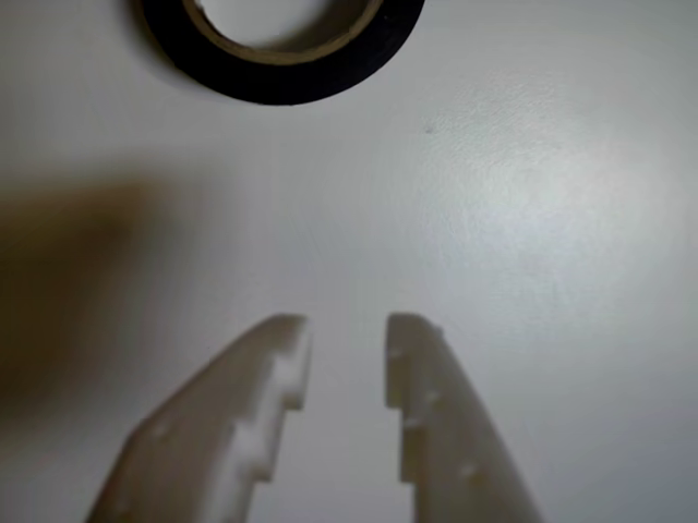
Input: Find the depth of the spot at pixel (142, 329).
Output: 0.163 m
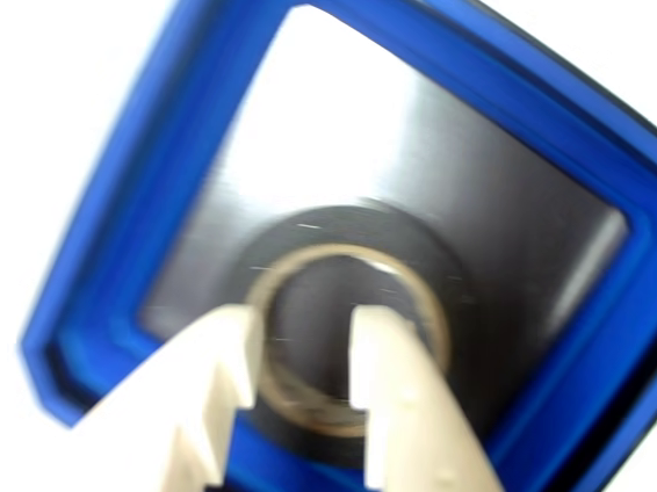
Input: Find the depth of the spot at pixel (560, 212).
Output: 0.153 m
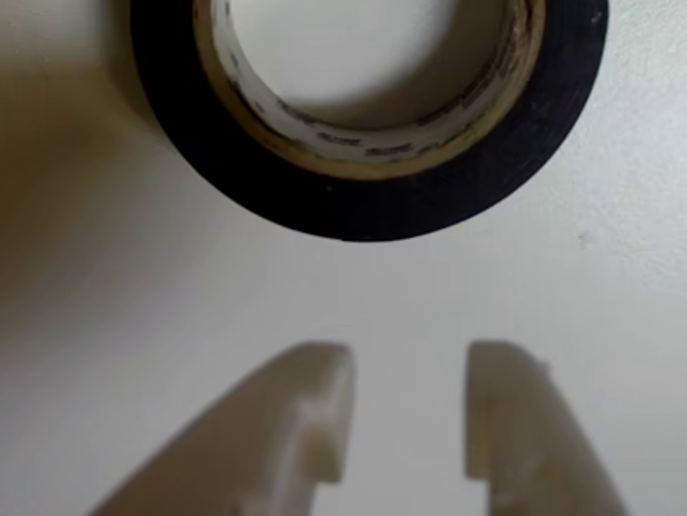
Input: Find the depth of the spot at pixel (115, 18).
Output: 0.138 m
